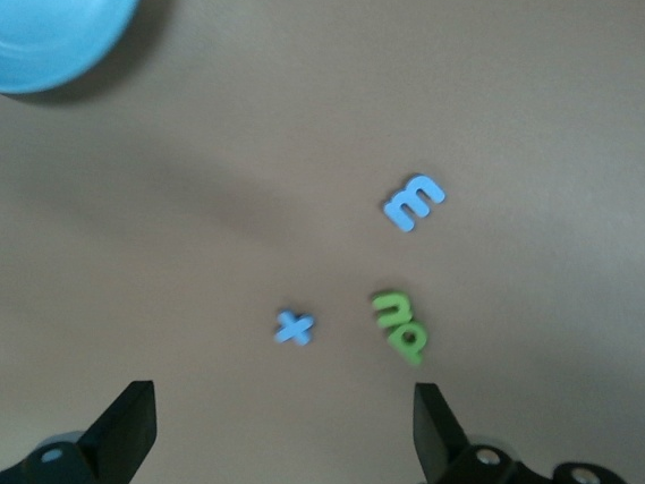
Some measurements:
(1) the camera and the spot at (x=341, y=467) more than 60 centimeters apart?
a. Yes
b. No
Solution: b
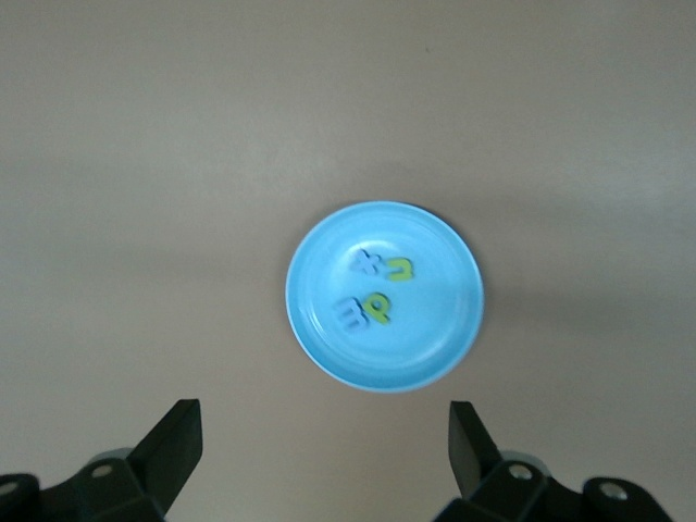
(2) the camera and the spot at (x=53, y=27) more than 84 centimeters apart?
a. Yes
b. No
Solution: b
